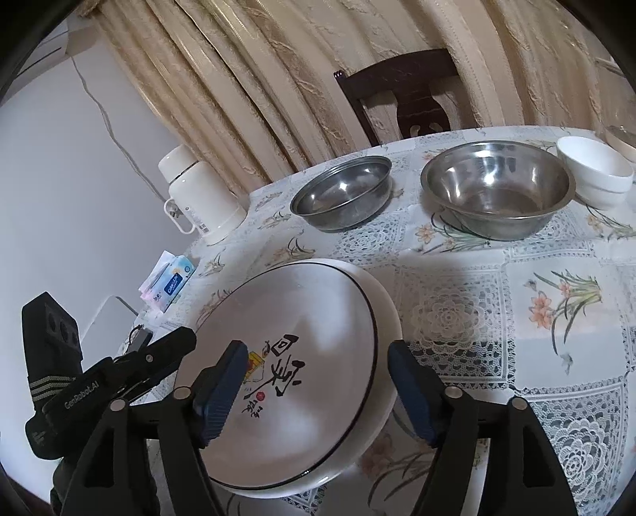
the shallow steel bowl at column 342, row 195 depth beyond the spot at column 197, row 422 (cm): 28.2
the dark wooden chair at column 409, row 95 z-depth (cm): 52.4
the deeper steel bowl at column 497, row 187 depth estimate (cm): 20.6
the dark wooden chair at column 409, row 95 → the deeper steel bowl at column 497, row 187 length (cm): 53.4
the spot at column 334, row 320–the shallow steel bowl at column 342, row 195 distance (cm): 23.4
